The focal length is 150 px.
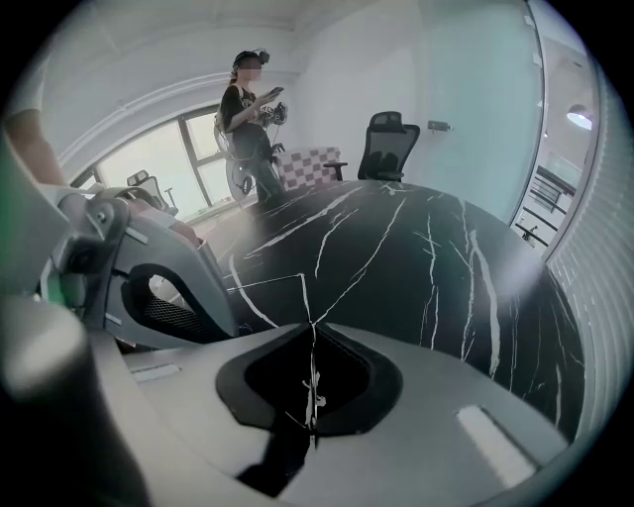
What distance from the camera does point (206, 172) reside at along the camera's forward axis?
2.24m

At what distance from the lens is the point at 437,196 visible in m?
0.35

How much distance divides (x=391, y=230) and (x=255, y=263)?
240 mm

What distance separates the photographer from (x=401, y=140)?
0.97 meters

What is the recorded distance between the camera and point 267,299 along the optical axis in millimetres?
171

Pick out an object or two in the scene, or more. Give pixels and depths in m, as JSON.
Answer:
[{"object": "swivel chair", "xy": [393, 148], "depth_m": 1.040}, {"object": "round black marble bench", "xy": [426, 268], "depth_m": 0.174}]

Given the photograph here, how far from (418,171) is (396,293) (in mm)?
1617

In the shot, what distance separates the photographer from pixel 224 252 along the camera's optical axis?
0.26m

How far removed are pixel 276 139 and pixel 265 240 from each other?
112.45 inches

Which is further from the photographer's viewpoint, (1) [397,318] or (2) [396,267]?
(2) [396,267]

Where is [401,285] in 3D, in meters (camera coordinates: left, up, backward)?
(-0.103, -0.044, -0.162)

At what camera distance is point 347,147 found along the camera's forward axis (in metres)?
1.73

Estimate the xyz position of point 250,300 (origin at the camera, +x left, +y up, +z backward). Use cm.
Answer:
(8.3, -6.4, -17.2)

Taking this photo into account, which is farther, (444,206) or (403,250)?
(444,206)

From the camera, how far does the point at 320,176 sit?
55.23 inches

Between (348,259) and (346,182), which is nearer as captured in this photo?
(348,259)

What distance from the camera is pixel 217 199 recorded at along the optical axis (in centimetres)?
262.4

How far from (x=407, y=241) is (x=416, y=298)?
0.359 ft
